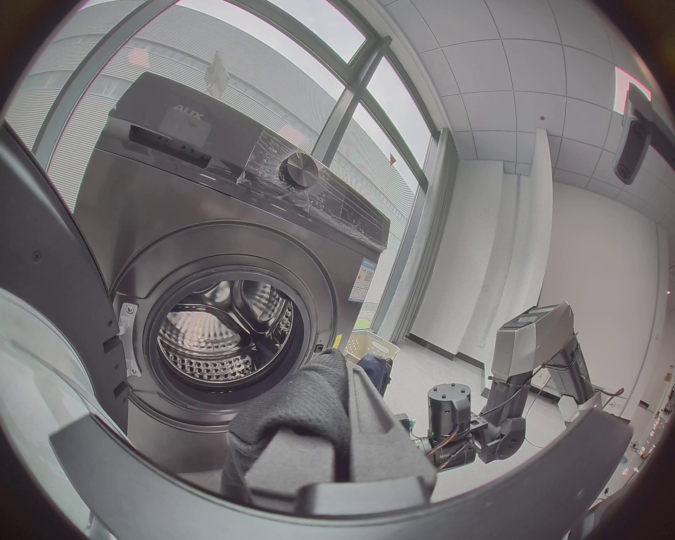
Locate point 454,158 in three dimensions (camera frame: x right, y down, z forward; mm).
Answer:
(1728, -1643, 2132)

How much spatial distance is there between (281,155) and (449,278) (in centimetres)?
251.9

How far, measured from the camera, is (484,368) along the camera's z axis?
5.673ft

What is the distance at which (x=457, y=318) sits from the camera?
2.017 meters

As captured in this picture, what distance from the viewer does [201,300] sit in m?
0.468

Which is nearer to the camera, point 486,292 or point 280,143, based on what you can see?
point 280,143

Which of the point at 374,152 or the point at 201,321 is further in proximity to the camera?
the point at 374,152

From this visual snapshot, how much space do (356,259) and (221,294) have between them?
1.380 feet

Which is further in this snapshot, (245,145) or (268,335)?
(268,335)

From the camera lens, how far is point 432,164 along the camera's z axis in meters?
1.987

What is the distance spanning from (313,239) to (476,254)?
2.502 m

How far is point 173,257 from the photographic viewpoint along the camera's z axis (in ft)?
0.640

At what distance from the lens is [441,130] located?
1.923m

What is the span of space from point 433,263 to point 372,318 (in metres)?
1.097

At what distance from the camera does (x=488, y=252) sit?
6.262ft

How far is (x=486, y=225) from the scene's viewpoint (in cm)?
196.4

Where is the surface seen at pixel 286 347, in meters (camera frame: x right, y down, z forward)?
(-0.128, 0.197, 0.429)
